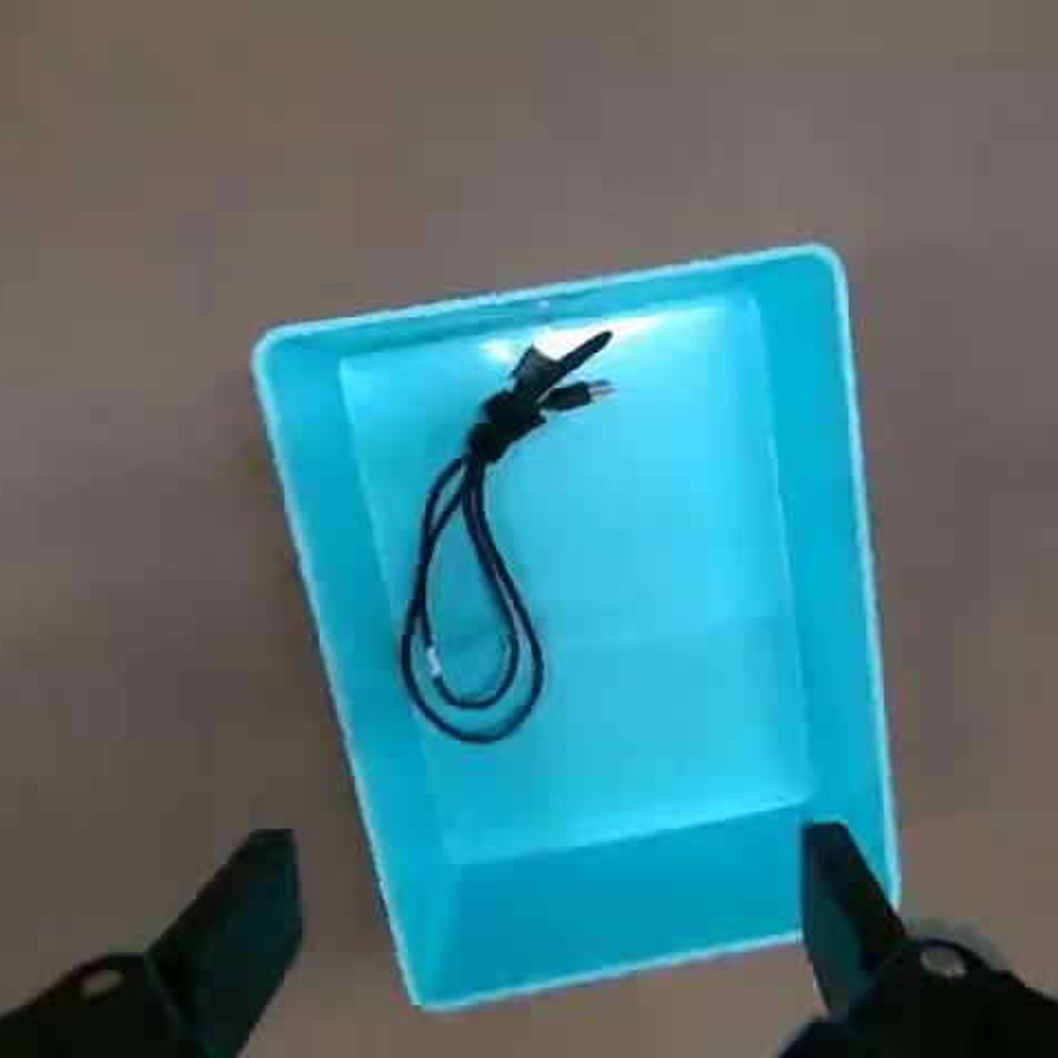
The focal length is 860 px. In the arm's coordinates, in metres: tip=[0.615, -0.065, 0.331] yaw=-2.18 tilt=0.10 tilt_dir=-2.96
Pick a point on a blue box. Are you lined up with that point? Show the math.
Blue box: at (836, 554)
Where the gripper would land: (548, 525)
Gap right in the picture ≈ 0.138 m
Gap up in the picture ≈ -0.005 m
Picture right, in the arm's axes = (cos(yaw), sin(yaw)) = (cos(-2.18), sin(-2.18)) = (-0.572, -0.820)
Picture up, in the arm's axes = (-sin(yaw), cos(yaw)) = (0.820, -0.572)
Move = gap right × picture right + gap up × picture up = 0.138 × (-0.572, -0.820) + (-0.005) × (0.820, -0.572) = (-0.083, -0.110) m
Goal = tip + move = (0.615, -0.065) + (-0.083, -0.110) = (0.532, -0.175) m
Distance to move = √((-0.083)² + (-0.110)²) = 0.138 m
Lined up (within 0.02 m)? 0.138 ≥ 0.02, so no
